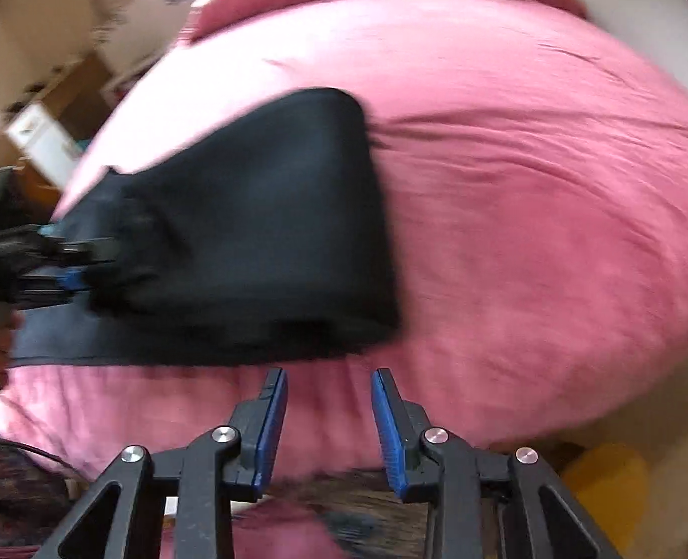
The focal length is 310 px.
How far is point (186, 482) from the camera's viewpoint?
0.051 meters

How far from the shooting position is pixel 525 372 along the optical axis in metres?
0.157

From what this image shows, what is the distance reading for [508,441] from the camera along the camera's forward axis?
147 mm

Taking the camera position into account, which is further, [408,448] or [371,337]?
[371,337]

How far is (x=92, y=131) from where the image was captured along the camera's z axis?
154.6cm

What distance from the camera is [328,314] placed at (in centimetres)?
15.8

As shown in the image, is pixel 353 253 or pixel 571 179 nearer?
pixel 353 253

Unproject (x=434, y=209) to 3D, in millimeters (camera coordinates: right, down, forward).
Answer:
(67, -52, 219)

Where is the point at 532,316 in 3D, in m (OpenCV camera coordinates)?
(0.121, 0.022, 0.171)

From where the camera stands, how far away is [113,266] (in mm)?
185

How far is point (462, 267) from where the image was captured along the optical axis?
0.194 meters

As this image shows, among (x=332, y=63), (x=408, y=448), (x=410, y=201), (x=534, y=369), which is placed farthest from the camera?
(x=332, y=63)

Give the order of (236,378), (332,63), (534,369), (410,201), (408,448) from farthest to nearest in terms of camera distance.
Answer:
(332,63) > (410,201) > (236,378) > (534,369) > (408,448)

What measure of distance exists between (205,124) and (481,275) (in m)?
0.378

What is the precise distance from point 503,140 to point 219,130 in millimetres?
248

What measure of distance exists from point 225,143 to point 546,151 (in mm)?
281

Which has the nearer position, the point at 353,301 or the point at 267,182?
the point at 353,301

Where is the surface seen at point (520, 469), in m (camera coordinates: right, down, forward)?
(0.049, 0.050, 0.061)

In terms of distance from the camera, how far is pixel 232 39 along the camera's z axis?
612 mm

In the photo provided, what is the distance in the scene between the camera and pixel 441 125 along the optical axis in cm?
25.9

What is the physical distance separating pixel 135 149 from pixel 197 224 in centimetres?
35.1

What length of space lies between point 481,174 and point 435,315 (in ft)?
0.426

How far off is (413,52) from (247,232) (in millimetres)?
387
